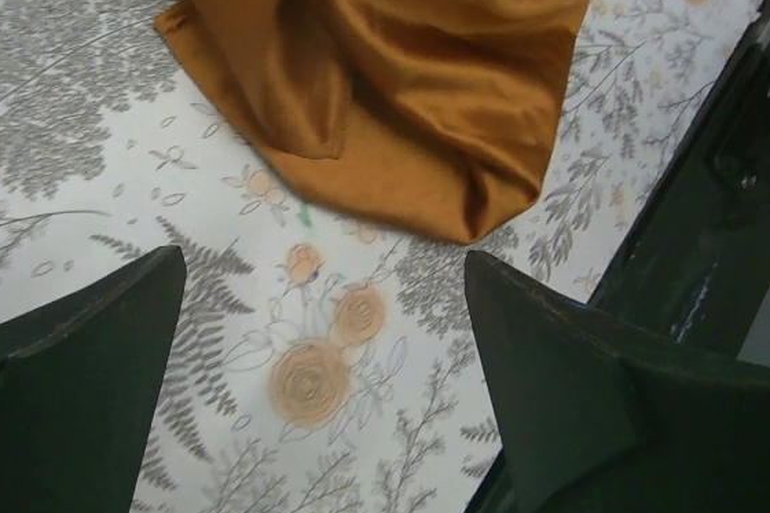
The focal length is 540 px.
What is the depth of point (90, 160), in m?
0.231
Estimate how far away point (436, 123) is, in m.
0.268
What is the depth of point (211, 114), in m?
0.253
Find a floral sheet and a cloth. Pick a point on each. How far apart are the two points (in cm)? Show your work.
Floral sheet: at (61, 150), depth: about 22.7 cm
Cloth: at (380, 15), depth: about 24.8 cm
Gap across the image: about 15.1 cm
Depth gap = 24.8 - 22.7 = 2.1 cm
Total distance = sqrt(gap across the image^2 + depth gap^2) = sqrt(15.1^2 + 2.1^2) = 15.2 cm
